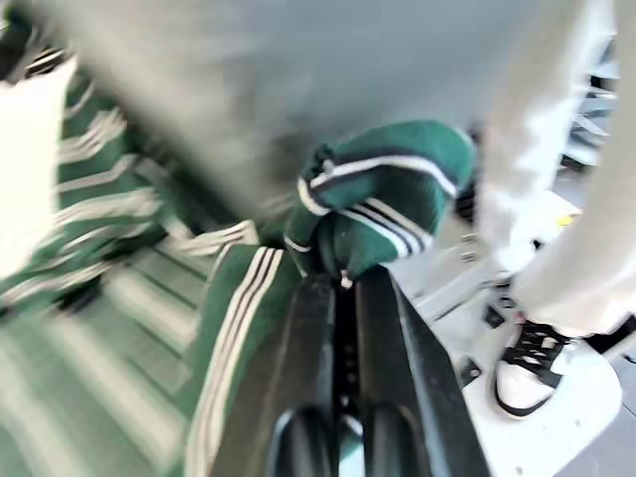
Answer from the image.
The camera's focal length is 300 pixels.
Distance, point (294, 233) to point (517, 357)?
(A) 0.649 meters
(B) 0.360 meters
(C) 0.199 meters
(A)
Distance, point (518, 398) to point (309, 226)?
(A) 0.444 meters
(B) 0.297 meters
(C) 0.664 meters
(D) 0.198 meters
(C)
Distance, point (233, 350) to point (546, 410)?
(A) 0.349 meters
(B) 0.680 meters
(B)
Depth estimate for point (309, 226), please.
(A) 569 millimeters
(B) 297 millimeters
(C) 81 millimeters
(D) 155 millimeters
(C)
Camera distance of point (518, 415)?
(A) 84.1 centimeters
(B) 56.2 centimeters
(B)
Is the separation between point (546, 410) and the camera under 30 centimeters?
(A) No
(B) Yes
(A)
